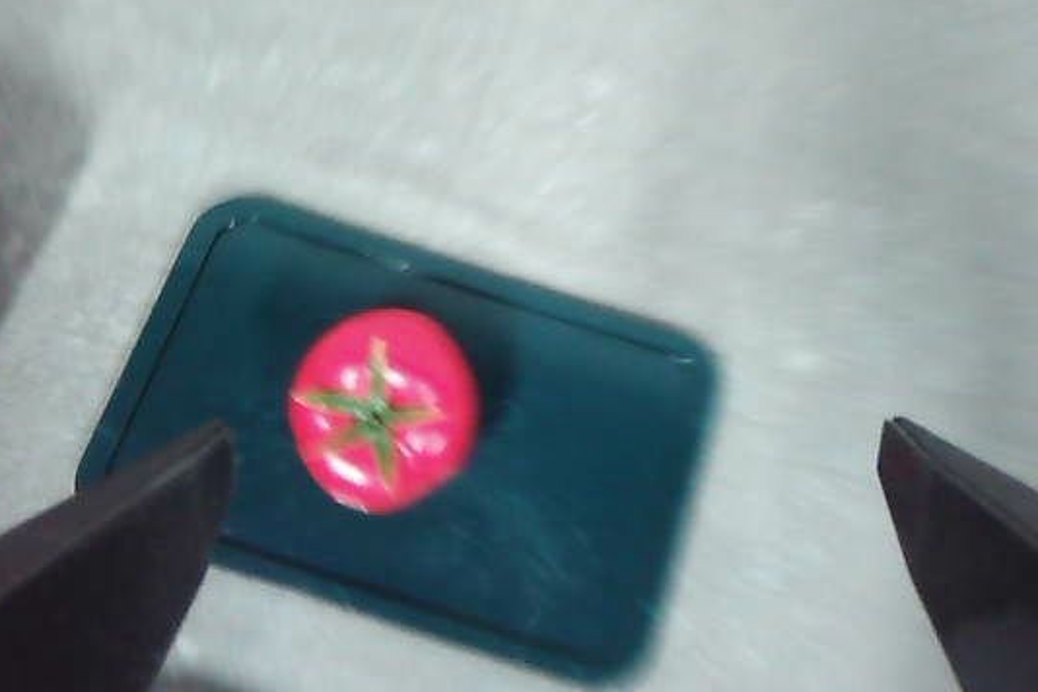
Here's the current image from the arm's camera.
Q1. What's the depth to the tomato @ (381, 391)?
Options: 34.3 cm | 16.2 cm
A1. 34.3 cm

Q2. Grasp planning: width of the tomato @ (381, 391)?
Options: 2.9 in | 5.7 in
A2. 2.9 in

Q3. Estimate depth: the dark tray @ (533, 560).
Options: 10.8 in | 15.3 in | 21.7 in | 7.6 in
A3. 15.3 in

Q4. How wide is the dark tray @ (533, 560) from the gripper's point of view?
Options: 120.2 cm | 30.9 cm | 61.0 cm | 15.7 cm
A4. 15.7 cm

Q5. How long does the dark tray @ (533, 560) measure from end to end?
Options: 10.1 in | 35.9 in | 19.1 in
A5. 10.1 in

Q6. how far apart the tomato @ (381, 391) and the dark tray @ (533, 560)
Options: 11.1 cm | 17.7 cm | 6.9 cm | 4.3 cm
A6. 11.1 cm

